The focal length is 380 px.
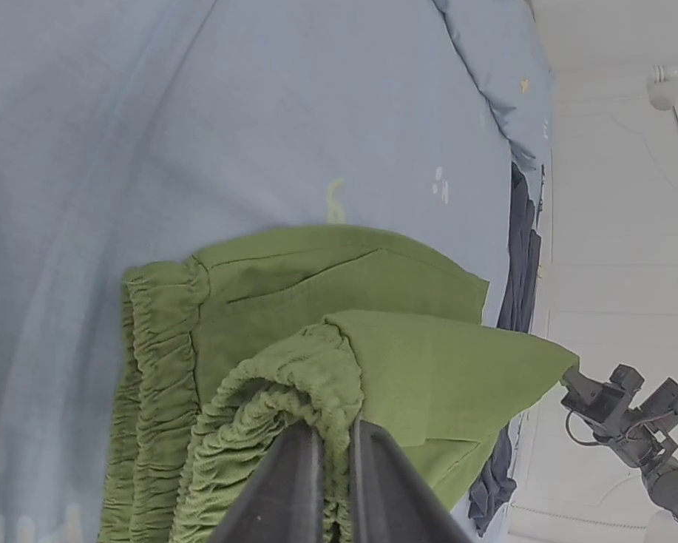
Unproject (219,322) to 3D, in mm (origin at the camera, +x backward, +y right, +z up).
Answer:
(-161, -51, -22)

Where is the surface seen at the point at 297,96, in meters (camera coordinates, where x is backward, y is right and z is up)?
(-0.215, -0.025, 0.105)

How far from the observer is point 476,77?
1.704 feet

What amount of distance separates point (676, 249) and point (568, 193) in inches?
13.74

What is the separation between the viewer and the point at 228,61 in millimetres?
172

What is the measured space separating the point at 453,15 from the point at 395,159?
0.861 ft

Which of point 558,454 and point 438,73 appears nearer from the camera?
point 438,73

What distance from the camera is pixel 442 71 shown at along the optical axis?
0.41m

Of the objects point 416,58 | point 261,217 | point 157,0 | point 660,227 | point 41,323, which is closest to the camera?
point 41,323

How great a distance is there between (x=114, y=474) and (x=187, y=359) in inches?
2.23

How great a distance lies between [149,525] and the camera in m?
0.13

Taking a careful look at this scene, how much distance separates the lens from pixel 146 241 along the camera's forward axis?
0.15 m

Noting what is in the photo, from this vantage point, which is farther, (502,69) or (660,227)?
(660,227)

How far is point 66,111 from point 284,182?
120 mm

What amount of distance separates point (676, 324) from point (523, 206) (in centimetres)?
55.6

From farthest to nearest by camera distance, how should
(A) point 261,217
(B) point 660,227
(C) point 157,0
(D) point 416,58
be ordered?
(B) point 660,227
(D) point 416,58
(A) point 261,217
(C) point 157,0

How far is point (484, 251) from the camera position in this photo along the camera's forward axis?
0.55 meters

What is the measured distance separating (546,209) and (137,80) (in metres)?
1.16

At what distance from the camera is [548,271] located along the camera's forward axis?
1011 millimetres

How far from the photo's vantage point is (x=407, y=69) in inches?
13.12

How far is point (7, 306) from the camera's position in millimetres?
102

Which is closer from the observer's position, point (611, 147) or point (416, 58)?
point (416, 58)

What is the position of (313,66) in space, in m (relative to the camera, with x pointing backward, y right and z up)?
(-0.225, -0.017, 0.132)
